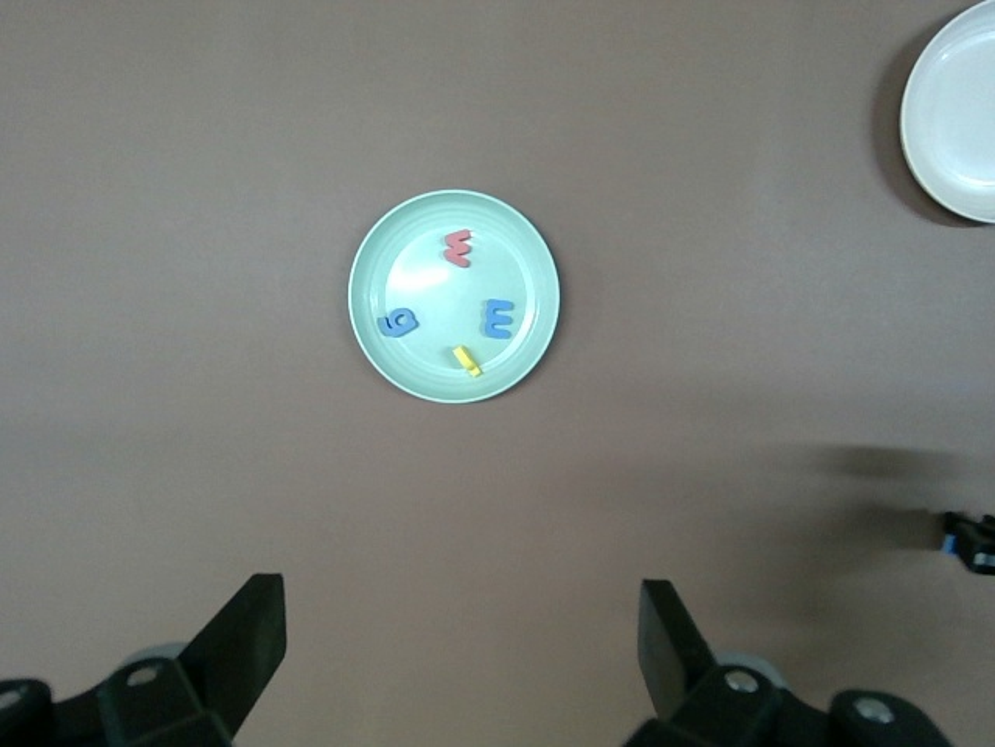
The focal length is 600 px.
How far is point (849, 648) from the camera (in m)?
0.622
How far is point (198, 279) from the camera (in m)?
0.595
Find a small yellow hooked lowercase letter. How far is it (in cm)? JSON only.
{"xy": [460, 350], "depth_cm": 58.5}
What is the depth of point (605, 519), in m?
0.612
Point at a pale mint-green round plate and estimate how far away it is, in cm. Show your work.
Position in the image: (454, 280)
Edges: (453, 190), (453, 402)
Size in the image = 402 - 190 = 212 px
Actual size ~ 19.9 cm
Depth = focal length * actual size / size in the image = 600 * 19.9 / 212 = 56.3 cm
